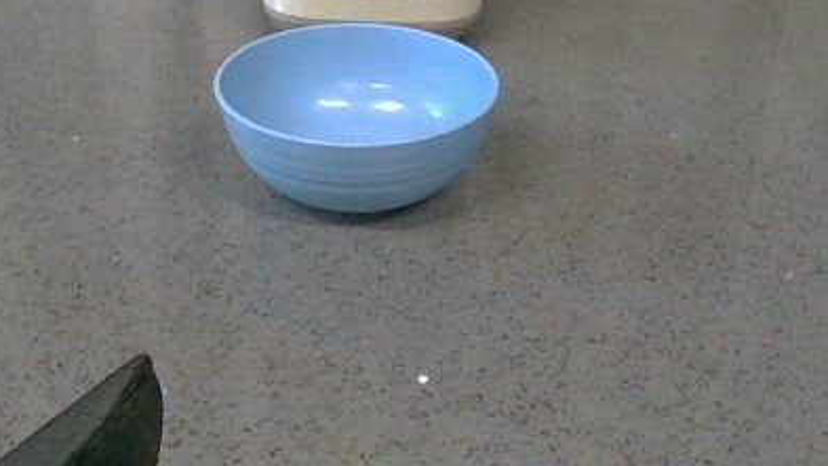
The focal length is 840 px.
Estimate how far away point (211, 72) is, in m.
0.559
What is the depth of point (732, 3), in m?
0.733
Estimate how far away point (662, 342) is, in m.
0.345
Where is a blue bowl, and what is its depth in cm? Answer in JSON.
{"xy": [352, 114], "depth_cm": 47.4}
